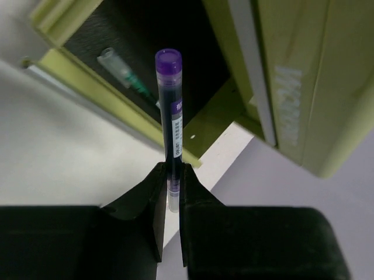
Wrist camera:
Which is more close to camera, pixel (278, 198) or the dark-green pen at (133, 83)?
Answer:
The dark-green pen at (133, 83).
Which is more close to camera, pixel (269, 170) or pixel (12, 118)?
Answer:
Pixel (12, 118).
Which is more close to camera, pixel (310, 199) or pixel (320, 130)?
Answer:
Pixel (320, 130).
